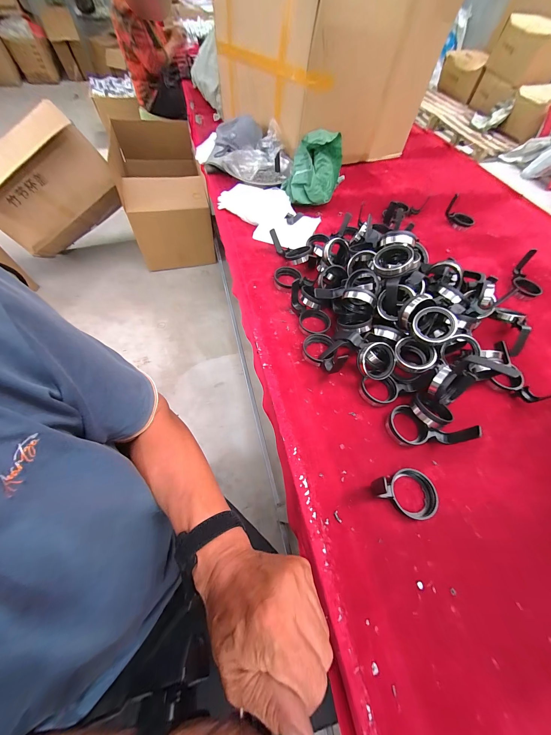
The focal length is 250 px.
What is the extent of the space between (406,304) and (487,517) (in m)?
0.373

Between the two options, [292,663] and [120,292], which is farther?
[120,292]

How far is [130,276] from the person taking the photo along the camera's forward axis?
1.477 m

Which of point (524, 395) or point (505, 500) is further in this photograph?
point (524, 395)

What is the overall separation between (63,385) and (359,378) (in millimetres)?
450

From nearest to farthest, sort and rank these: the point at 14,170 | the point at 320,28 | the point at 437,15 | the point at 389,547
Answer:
1. the point at 389,547
2. the point at 320,28
3. the point at 437,15
4. the point at 14,170

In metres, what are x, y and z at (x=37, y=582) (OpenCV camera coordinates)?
(-0.169, 0.153, 0.176)

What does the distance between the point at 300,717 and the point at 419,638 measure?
26.8 cm

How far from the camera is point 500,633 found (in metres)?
0.324

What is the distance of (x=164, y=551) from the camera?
0.352 meters

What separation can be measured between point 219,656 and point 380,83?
4.946 ft

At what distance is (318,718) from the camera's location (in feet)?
1.047

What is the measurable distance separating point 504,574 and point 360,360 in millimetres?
373

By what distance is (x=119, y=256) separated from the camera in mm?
1606

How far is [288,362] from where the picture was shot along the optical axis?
506mm

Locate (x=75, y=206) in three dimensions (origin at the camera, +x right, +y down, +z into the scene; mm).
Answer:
(-946, -763, 1173)

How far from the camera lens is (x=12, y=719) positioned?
19.0 centimetres

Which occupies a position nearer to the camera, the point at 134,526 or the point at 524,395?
the point at 134,526

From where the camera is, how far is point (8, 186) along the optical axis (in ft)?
3.646

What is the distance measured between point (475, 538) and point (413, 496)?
0.327 ft

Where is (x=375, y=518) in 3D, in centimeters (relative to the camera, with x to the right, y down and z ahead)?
(15.3, 23.3, 38.1)

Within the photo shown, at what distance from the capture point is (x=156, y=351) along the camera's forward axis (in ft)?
4.188

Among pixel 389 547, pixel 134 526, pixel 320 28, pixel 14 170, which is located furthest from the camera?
pixel 14 170
